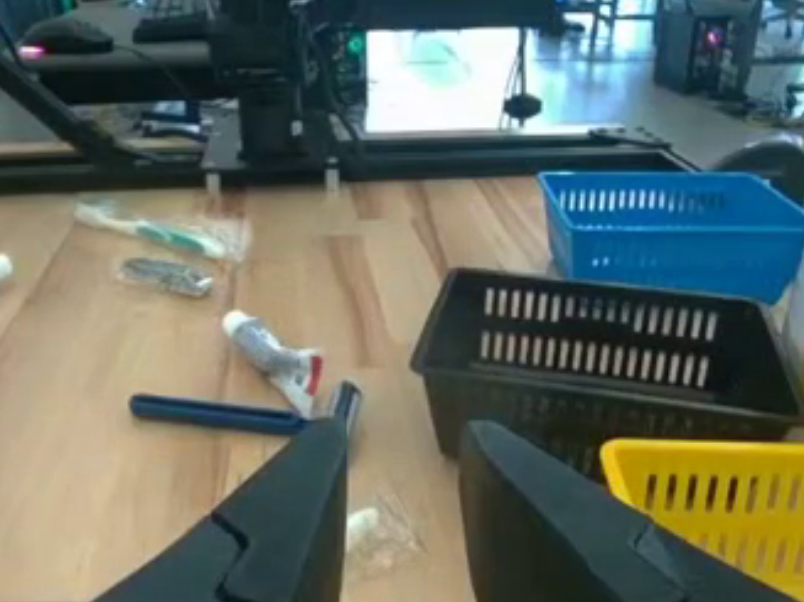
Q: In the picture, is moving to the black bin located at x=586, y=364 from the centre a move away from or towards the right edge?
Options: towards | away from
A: towards
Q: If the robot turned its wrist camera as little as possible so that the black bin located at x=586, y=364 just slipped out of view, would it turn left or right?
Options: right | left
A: left
